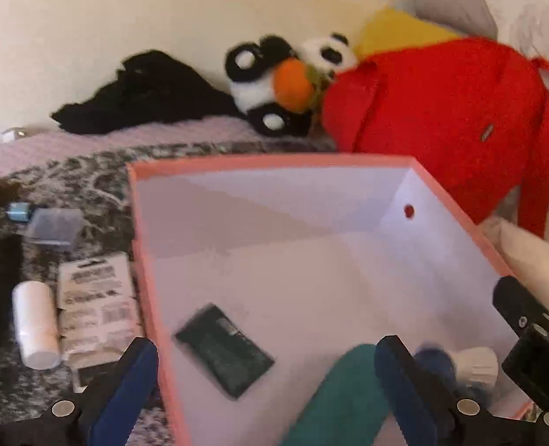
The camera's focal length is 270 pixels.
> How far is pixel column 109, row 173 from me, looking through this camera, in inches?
Its depth is about 15.1 in.
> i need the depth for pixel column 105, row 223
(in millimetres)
318 mm.
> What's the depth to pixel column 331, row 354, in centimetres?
I'd say 26.6 cm.
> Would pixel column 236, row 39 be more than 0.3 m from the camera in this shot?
Yes.
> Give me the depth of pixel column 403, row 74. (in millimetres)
About 460 mm.
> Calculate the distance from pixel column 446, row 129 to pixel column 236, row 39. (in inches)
Close to 19.8 in.
